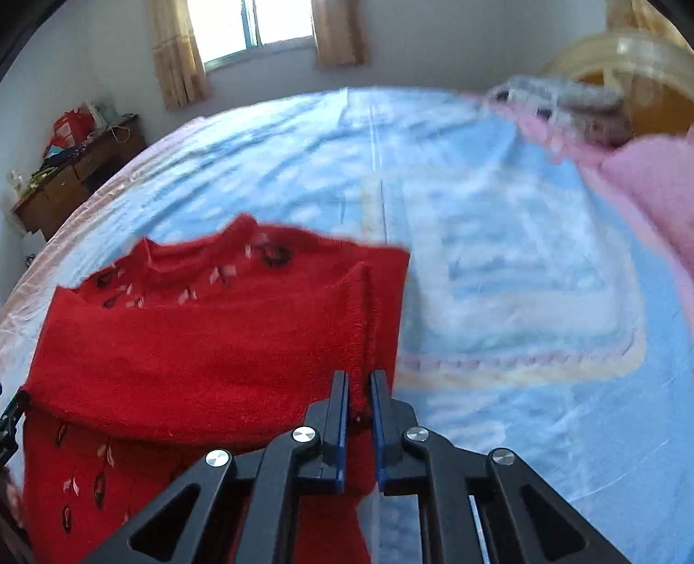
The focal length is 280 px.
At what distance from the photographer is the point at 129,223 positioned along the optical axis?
1.157 feet

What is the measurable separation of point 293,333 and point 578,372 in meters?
0.19

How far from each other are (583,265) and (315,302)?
245 mm

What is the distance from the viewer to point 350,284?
0.553 ft

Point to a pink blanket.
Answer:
[665, 195]

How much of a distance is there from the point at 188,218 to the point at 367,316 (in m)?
0.30

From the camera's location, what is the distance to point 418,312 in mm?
191

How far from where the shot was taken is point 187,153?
579 millimetres

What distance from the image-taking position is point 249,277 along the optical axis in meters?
0.22

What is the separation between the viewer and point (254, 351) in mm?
154

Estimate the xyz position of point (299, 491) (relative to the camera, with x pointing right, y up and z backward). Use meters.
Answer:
(-0.013, -0.055, -0.059)

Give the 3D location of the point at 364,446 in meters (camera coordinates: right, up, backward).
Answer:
(0.007, -0.072, -0.109)

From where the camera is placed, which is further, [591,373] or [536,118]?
[536,118]

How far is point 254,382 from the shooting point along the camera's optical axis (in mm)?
141

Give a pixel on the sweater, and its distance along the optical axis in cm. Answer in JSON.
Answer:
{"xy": [193, 356], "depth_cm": 15.7}

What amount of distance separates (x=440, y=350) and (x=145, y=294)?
0.27m

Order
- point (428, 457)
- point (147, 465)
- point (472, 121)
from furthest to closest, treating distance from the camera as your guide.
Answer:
point (472, 121) > point (147, 465) > point (428, 457)

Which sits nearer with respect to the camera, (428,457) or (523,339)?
(428,457)

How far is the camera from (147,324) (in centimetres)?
18.3
